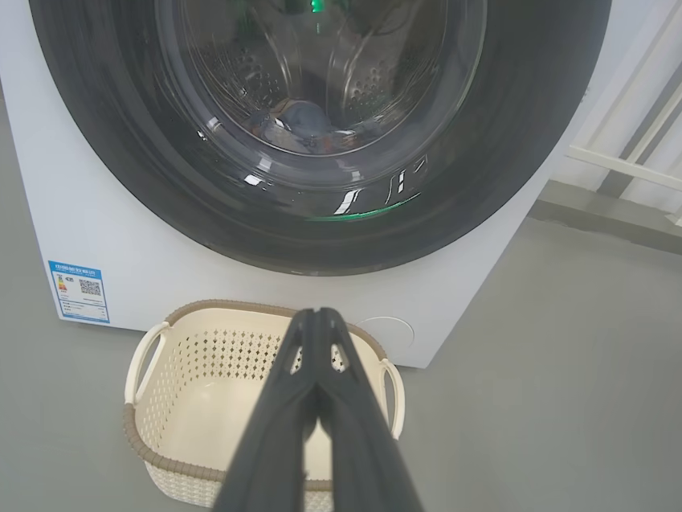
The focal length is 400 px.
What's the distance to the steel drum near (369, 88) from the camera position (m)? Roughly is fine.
approximately 0.39m
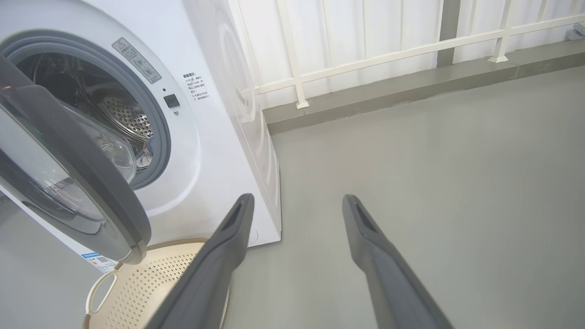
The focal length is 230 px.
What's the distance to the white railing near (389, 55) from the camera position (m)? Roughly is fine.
approximately 1.06m
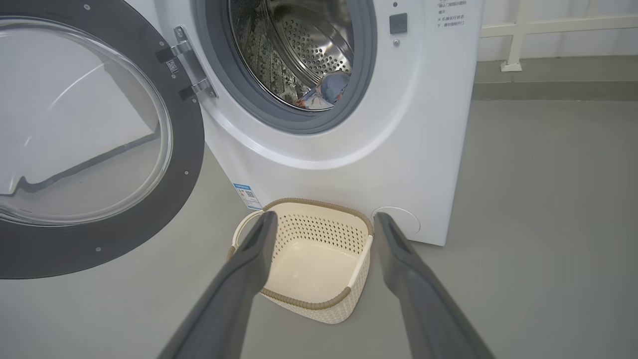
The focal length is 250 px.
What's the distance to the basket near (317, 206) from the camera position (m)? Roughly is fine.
approximately 0.55m
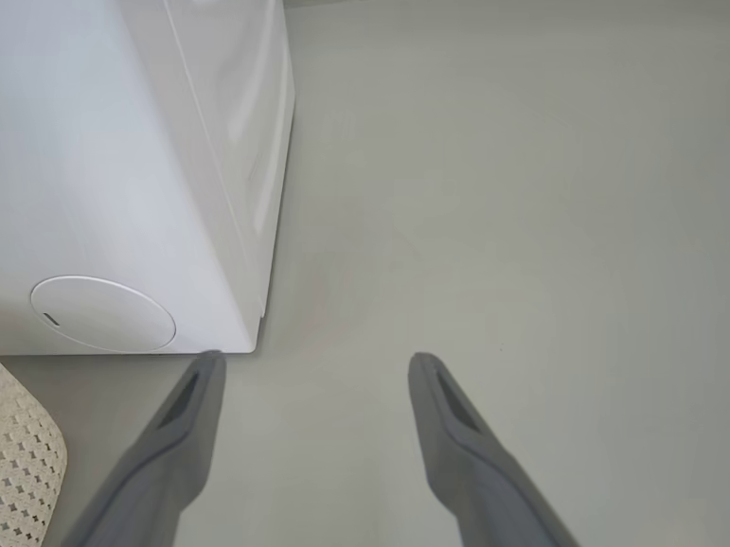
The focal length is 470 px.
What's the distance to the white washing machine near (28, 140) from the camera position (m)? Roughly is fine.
approximately 0.20m
